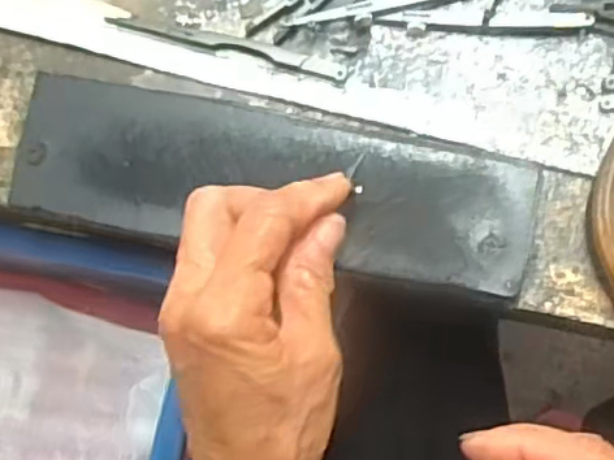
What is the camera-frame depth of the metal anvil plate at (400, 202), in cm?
30.5
